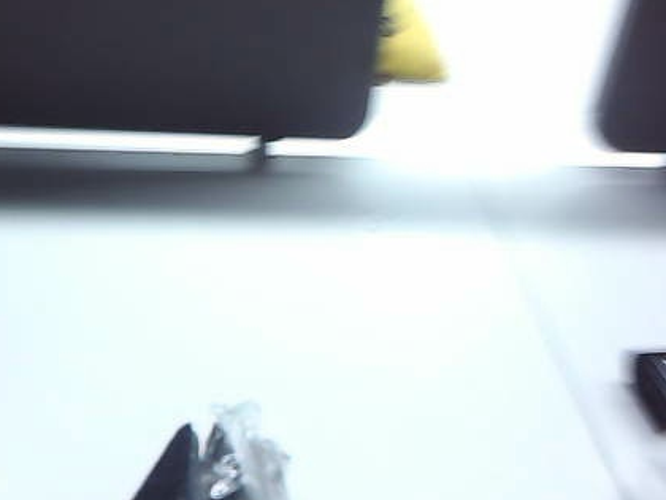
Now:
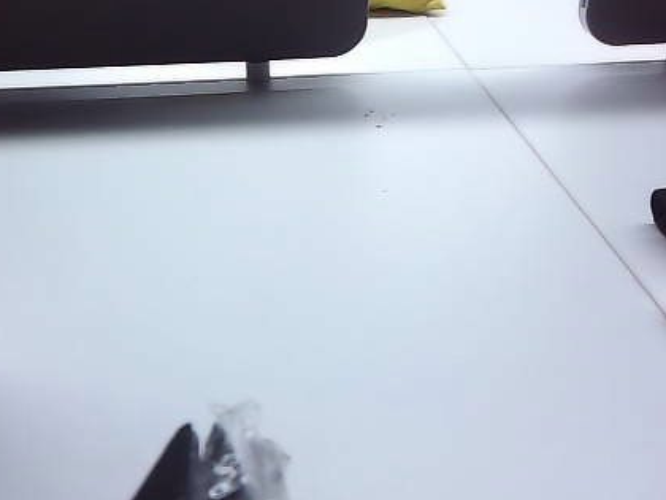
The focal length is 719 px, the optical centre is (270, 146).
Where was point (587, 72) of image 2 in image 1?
[586, 176]
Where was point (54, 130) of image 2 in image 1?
[55, 204]
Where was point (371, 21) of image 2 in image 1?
[374, 90]
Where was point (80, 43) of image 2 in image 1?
[86, 113]
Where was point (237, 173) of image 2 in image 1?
[230, 277]
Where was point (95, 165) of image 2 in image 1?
[93, 254]
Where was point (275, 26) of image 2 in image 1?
[280, 112]
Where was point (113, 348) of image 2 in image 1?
[95, 494]
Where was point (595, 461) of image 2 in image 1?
out of view
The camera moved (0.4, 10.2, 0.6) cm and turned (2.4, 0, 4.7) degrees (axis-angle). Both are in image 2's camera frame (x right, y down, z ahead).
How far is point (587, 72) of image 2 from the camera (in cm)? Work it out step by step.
In image 1: (586, 176)
Lens distortion: small
Without the rotation = (586, 176) rotated by (-2.4, 0, -4.7) degrees = (589, 180)
Parallax in y = 180 − 72 = 108 px
Pixels from centre = 180 − 146 = 34 px
Depth = (focal length × move down − pixels from centre × move ahead) / parallax = (719 × 10.2 − 34 × 0.6) / 108 = (7333.8 − 20.4) / 108 = 7313.4 / 108 = 67.7 cm
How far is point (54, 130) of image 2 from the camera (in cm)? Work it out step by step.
In image 1: (55, 204)
Lens distortion: small
Without the rotation = (55, 204) rotated by (-2.4, 0, -4.7) degrees = (61, 252)
Parallax in y = 252 − 130 = 122 px
Pixels from centre = 252 − 146 = 106 px
Depth = (focal length × move down − pixels from centre × move ahead) / parallax = (719 × 10.2 − 106 × 0.6) / 122 = (7333.8 − 63.6) / 122 = 7270.2 / 122 = 59.6 cm
